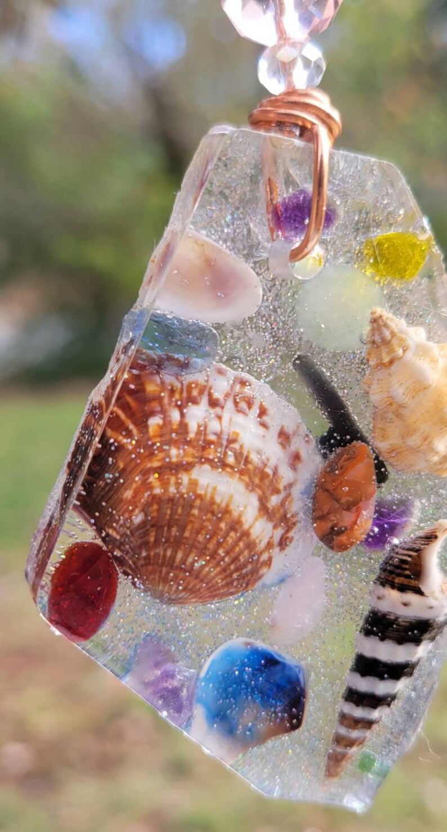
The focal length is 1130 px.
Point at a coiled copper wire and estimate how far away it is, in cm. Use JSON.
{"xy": [308, 128], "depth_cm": 11.3}
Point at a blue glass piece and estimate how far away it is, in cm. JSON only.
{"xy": [251, 692], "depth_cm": 11.6}
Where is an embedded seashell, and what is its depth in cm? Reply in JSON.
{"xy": [199, 482], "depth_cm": 11.2}
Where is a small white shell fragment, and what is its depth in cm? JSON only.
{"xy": [209, 284], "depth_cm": 10.9}
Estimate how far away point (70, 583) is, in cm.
11.1
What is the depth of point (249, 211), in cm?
11.1
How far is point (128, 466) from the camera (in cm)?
11.1
